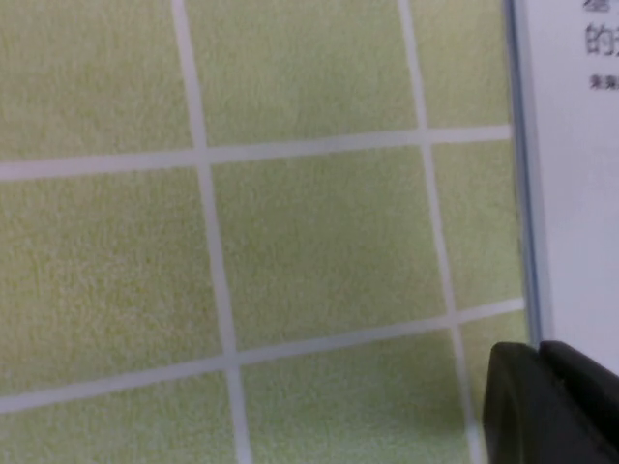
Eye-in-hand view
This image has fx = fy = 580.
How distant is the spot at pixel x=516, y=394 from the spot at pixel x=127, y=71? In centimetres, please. 10.3 centimetres
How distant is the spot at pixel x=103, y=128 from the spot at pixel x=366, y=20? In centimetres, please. 7.2 centimetres
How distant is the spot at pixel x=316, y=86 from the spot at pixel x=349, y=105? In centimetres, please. 1.0 centimetres
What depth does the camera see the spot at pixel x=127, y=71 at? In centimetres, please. 13.1 centimetres
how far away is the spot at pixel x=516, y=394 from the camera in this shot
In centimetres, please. 9.1 centimetres
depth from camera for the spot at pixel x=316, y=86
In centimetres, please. 14.6 centimetres
